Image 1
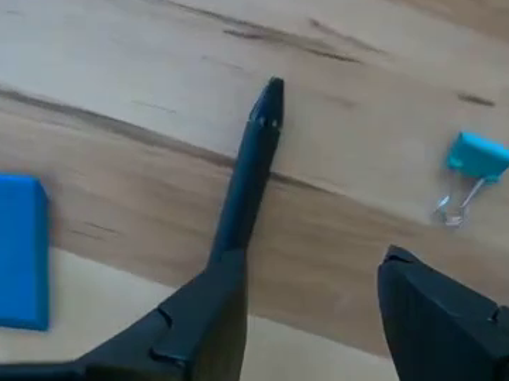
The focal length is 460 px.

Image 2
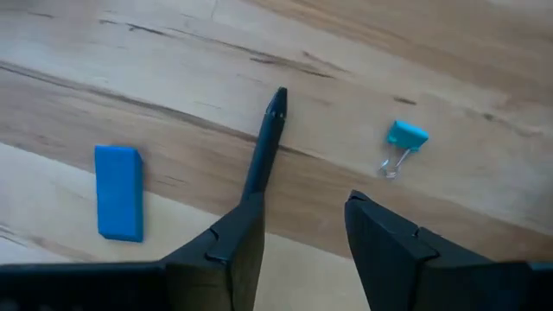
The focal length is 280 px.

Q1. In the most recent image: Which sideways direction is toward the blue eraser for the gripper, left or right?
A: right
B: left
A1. B: left

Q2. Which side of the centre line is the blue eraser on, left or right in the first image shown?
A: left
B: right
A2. A: left

